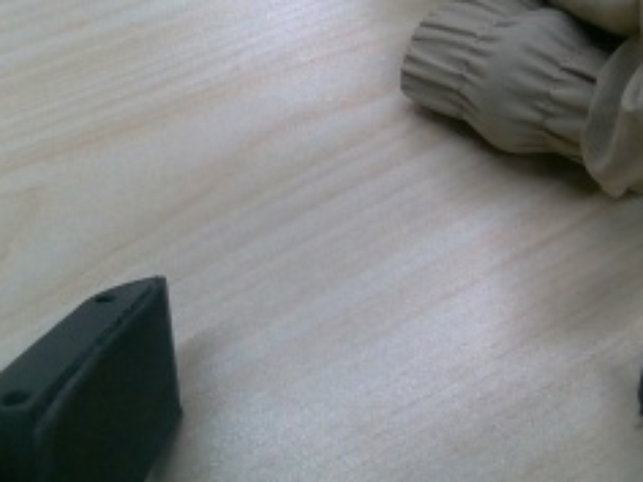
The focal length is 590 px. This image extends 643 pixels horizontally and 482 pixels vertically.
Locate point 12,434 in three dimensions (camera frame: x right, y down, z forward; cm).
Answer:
(-3.1, 2.0, 6.0)

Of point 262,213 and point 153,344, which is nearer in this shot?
point 153,344

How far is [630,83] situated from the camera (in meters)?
0.10

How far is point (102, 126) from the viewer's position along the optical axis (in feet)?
0.45

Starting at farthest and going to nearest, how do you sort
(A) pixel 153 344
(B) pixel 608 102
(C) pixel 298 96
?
(C) pixel 298 96, (B) pixel 608 102, (A) pixel 153 344

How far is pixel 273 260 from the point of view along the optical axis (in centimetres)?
11.7

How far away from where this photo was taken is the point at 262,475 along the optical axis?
0.10 m

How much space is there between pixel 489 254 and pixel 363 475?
0.05 meters

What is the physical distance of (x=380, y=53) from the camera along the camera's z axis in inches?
5.78

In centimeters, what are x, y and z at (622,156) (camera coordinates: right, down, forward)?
(5.5, -1.6, 10.7)

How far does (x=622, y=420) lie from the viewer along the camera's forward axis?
0.10 m

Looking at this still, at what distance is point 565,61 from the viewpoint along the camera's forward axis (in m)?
0.12

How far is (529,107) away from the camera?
119 millimetres

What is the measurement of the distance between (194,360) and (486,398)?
0.174 ft

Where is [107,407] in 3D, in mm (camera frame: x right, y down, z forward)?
(-26, 20, 73)

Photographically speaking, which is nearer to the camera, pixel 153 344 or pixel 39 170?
pixel 153 344

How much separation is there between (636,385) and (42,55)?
0.498ft

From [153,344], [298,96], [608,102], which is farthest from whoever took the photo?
[298,96]

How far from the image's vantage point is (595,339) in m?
0.11

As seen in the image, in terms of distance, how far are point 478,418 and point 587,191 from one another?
0.185 feet

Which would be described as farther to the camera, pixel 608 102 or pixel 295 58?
pixel 295 58

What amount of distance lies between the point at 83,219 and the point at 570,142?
3.97 inches

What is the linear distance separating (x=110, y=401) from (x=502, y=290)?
7.3cm
